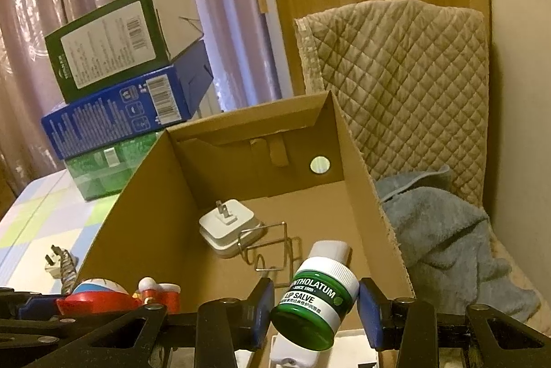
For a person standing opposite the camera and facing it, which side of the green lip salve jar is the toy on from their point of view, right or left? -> right
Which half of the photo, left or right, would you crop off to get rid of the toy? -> left
